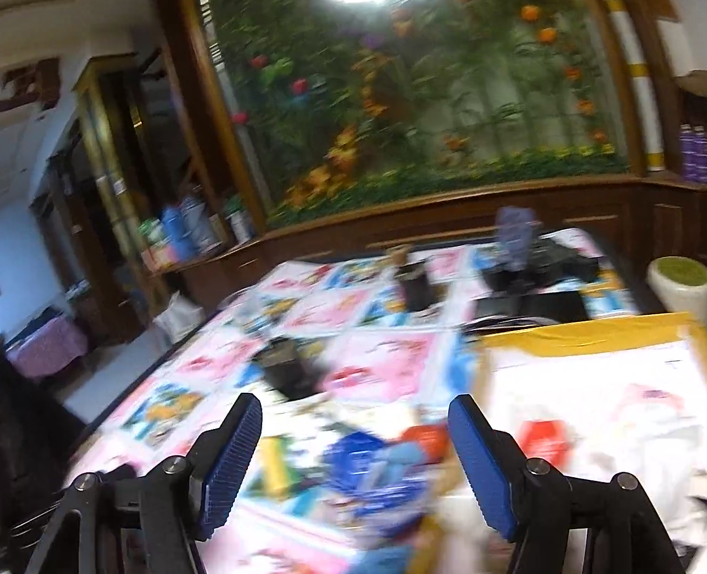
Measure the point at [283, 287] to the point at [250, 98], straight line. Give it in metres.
About 1.246 metres apart.

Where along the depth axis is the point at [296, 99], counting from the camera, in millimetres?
Depth: 1369 millimetres.

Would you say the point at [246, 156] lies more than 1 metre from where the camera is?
Yes.

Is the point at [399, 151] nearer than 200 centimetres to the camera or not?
Yes.

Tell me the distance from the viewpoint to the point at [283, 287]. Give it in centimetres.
Maybe 75.9 centimetres.

